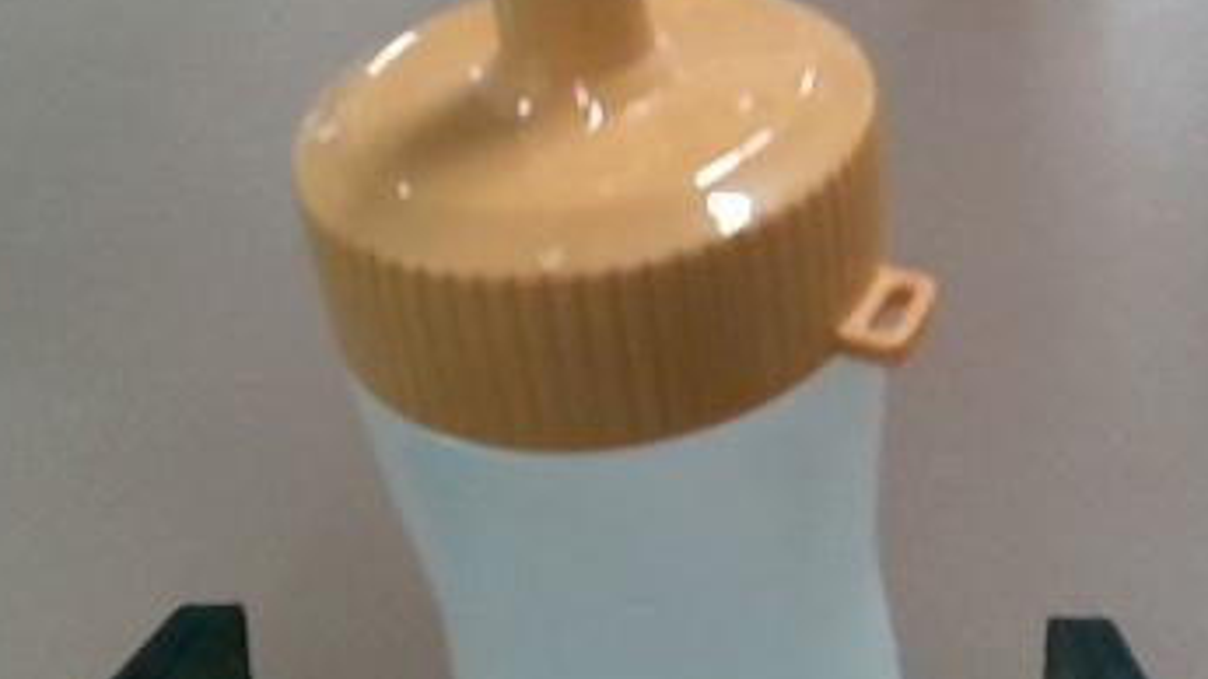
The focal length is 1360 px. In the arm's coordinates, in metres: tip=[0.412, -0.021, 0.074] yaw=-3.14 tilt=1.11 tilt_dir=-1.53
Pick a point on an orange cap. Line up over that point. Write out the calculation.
Orange cap: pixel (593, 222)
Going straight down, the gripper lands at: (658, 642)
Gap right in the image ~ 0.006 m (measured in the arm's xy plane; from this camera angle, the point appears left of the landing spot)
Gap up in the image ~ -0.021 m (measured in the arm's xy plane; from this camera angle, the point appears above the landing spot)
Image right, in the arm's axes = (cos(yaw), sin(yaw)) = (cos(-3.14), sin(-3.14)) = (-1.000, -0.002)
Image up, in the arm's axes = (-sin(yaw), cos(yaw)) = (0.002, -1.000)
Move = gap right * image right + gap up * image up = 0.006 * (-1.000, -0.002) + (-0.021) * (0.002, -1.000) = (-0.006, 0.021) m
Goal = tip + move = (0.412, -0.021) + (-0.006, 0.021) = (0.406, 0.000) m
Distance to move = sqrt((-0.006)**2 + 0.021**2) = 0.022 m
Already lined up (within 0.02 m)? 0.022 >= 0.02, so no
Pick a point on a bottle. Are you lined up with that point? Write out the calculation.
Bottle: pixel (618, 302)
Going straight down, the gripper lands at: (658, 642)
Gap right in the image ~ 0.007 m (measured in the arm's xy plane; from this camera angle, the point appears left of the landing spot)
Gap up in the image ~ -0.025 m (measured in the arm's xy plane; from this camera angle, the point appears above the landing spot)
Image right, in the arm's axes = (cos(yaw), sin(yaw)) = (cos(-3.14), sin(-3.14)) = (-1.000, -0.002)
Image up, in the arm's axes = (-sin(yaw), cos(yaw)) = (0.002, -1.000)
Move = gap right * image right + gap up * image up = 0.007 * (-1.000, -0.002) + (-0.025) * (0.002, -1.000) = (-0.007, 0.025) m
Goal = tip + move = (0.412, -0.021) + (-0.007, 0.025) = (0.405, 0.004) m
Distance to move = sqrt((-0.007)**2 + 0.025**2) = 0.026 m
Lined up (within 0.02 m)? 0.026 >= 0.02, so no
